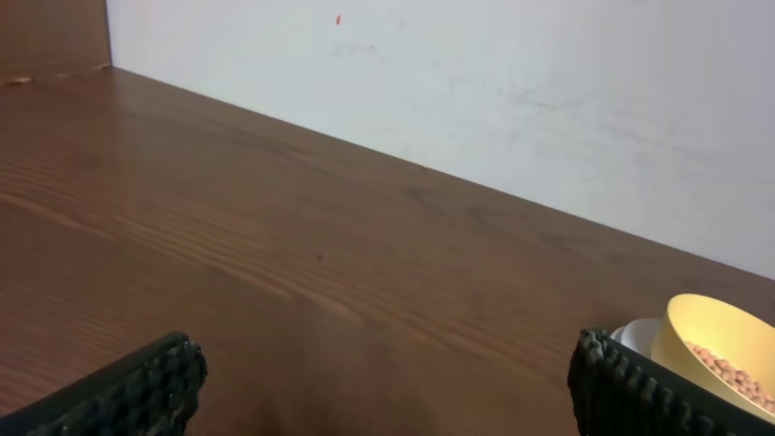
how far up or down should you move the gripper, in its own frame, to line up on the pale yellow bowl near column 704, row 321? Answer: 15.0cm down
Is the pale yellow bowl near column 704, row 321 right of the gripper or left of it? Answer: right
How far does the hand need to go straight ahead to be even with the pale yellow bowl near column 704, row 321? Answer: 18.6cm
